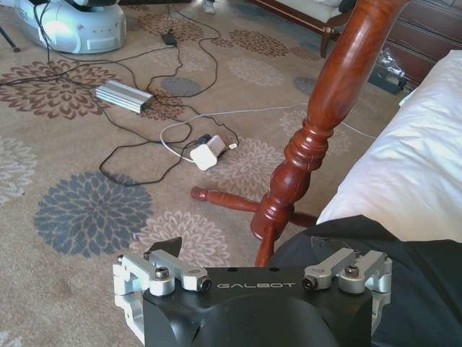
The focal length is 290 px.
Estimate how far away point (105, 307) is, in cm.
78.1
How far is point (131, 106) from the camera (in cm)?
142.8
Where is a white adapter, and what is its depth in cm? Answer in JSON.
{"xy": [206, 153], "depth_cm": 119.4}
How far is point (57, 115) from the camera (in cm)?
129.1
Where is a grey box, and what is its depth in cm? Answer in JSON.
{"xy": [126, 97], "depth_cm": 143.3}
